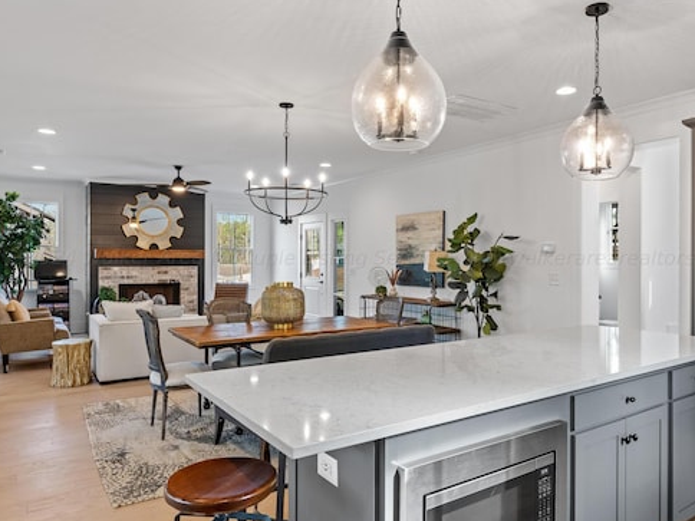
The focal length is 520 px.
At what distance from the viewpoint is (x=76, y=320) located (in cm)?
911

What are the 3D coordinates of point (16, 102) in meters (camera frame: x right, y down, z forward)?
(-2.79, -1.34, 4.55)

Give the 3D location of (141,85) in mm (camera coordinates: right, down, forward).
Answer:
(-1563, -1337, 4040)

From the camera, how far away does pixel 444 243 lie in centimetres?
657

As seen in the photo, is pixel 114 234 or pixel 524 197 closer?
pixel 524 197

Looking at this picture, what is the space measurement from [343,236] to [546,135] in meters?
4.32

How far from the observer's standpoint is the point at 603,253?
7247mm

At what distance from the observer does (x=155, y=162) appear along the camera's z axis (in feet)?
23.8

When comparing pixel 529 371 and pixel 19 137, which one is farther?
pixel 19 137

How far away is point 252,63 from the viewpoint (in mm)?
3570

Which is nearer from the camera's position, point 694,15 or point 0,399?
point 694,15

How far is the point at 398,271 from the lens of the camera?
23.9ft

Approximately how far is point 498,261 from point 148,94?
3.81 meters

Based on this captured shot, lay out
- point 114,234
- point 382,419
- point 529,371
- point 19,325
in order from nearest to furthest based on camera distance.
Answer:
1. point 382,419
2. point 529,371
3. point 19,325
4. point 114,234

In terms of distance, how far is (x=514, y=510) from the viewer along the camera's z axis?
1.74 m

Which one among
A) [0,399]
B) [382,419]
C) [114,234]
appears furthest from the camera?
[114,234]

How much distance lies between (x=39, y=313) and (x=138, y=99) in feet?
13.8

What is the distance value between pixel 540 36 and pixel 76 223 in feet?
28.2

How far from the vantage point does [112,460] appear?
345cm

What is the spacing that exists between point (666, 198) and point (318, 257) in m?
5.96

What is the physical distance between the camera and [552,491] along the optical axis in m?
1.81

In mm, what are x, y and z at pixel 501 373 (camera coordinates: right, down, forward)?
(593, 434, 1955)

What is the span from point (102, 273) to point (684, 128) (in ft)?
28.0
